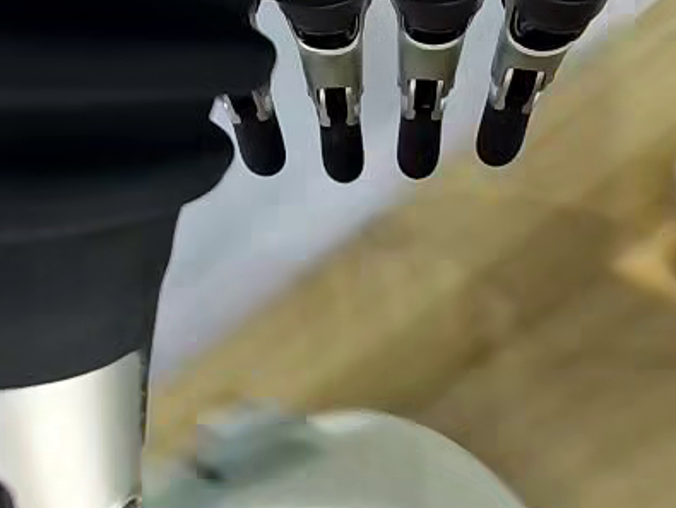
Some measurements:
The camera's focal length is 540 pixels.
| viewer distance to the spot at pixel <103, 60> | 5 centimeters |
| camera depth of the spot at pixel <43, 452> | 7 centimeters |
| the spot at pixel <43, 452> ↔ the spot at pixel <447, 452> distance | 14 centimeters |
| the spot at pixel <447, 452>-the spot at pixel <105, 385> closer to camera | the spot at pixel <105, 385> |
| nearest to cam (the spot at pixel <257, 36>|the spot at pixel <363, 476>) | the spot at pixel <257, 36> |
